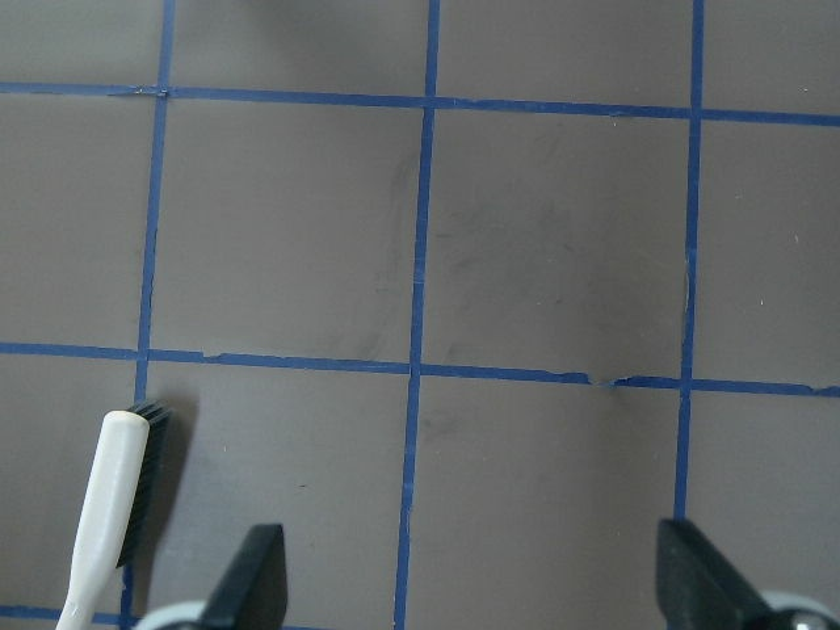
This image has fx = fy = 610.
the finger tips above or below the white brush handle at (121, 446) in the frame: below
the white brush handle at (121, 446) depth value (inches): 19.0
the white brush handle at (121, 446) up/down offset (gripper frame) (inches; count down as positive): 3.0
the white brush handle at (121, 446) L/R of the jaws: left
